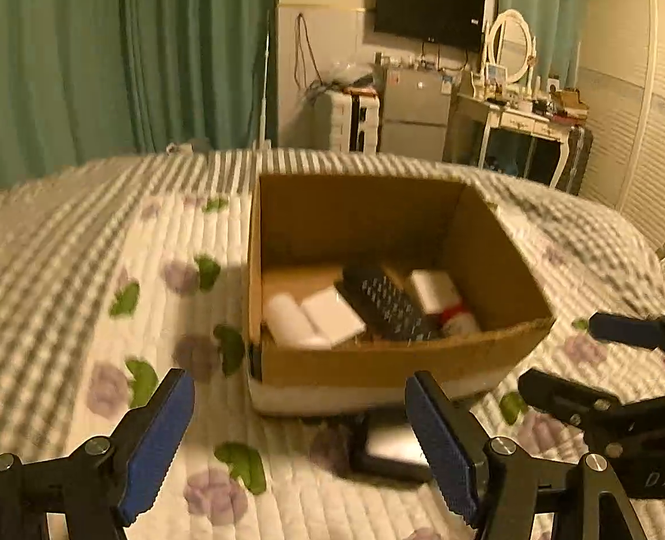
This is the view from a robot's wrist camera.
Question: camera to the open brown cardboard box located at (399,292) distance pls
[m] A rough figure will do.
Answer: roughly 0.33 m

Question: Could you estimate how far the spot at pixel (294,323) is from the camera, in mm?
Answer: roughly 292 mm

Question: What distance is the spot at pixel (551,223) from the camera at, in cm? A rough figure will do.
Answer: roughly 46 cm

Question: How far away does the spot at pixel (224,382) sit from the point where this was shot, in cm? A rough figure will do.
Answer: roughly 27 cm

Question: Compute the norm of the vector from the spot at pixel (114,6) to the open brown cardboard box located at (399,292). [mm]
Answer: roughly 2231 mm

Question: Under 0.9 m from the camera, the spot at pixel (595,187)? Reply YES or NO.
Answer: NO

